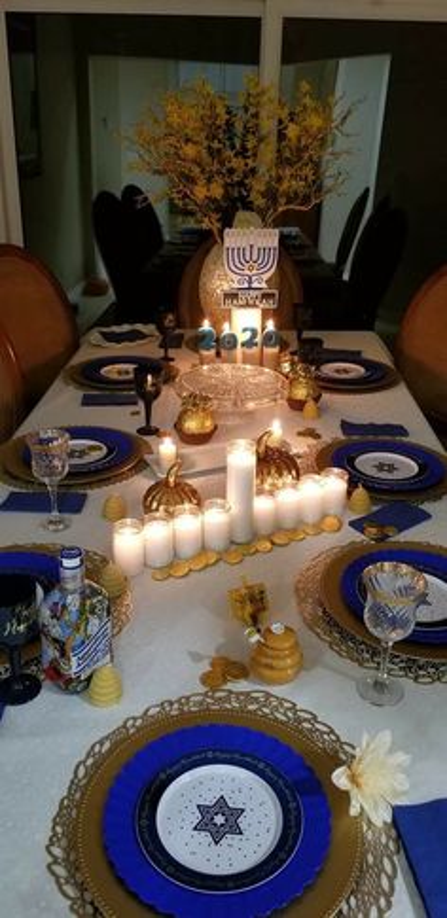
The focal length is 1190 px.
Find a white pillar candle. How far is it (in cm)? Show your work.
Pixel: (241, 487)
Edge pixels: (241, 440), (241, 540)
Size in pixels = 540 - 440 = 100 px
Real size: about 17.0 cm
Depth = focal length * real size / size in pixels = 1190 * 17.0 / 100 = 202.3 cm
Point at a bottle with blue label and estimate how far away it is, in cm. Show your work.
Pixel: (74, 625)
Edge pixels: (72, 691), (76, 547)
Size in pixels = sqrt((76 - 72)^2 + (691 - 547)^2) = 144 px
Real size: about 19.8 cm
Depth = focal length * real size / size in pixels = 1190 * 19.8 / 144 = 163.6 cm
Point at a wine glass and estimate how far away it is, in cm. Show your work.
Pixel: (389, 621)
Edge pixels: (379, 705), (396, 563)
Size in pixels = sqrt((396 - 379)^2 + (705 - 563)^2) = 143 px
Real size: about 20.0 cm
Depth = focal length * real size / size in pixels = 1190 * 20.0 / 143 = 166.4 cm
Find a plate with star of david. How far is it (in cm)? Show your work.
Pixel: (216, 824)
Edge pixels: (103, 822), (330, 824)
Size in pixels = sqrt((330 - 103)^2 + (824 - 822)^2) = 227 px
Real size: about 27.7 cm
Depth = focal length * real size / size in pixels = 1190 * 27.7 / 227 = 145.2 cm
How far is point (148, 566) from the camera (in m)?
1.968
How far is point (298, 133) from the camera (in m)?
2.933
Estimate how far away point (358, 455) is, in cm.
240.5
